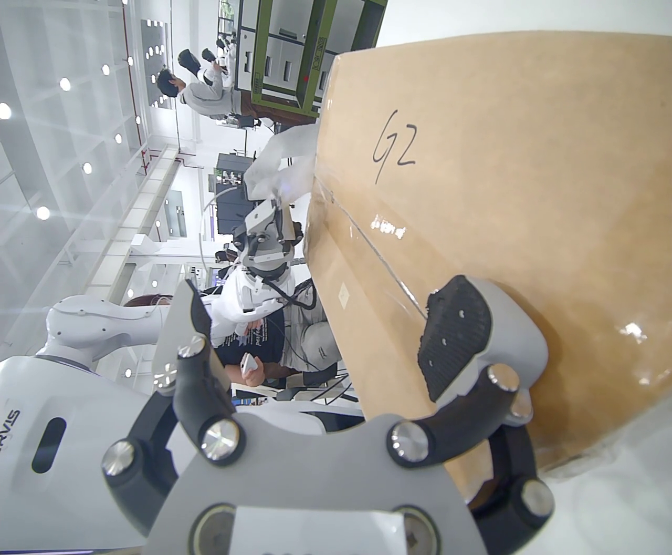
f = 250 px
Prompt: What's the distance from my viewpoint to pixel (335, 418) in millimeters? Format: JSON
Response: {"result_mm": 597}

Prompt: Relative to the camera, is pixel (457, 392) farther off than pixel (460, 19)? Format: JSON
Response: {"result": false}

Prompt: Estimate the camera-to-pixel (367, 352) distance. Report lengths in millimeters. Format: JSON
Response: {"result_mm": 189}

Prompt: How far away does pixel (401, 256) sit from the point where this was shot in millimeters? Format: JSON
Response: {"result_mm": 148}

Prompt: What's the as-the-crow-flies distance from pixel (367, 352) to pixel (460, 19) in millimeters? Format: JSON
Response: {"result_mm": 405}

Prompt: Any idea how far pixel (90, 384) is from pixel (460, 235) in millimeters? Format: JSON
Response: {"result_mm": 553}

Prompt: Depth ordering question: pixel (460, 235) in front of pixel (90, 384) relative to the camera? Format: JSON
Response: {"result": true}

